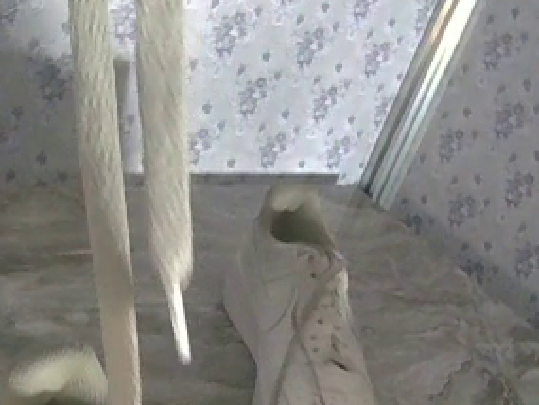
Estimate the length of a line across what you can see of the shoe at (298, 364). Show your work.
Real size ≈ 7.6 cm
Opposite edges: (257, 375), (360, 348)
Size in pixels = sqrt((360 - 257)^2 + (375 - 348)^2) = 106 px
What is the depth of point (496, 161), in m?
0.927
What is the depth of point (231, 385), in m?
0.553
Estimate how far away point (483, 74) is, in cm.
92.9
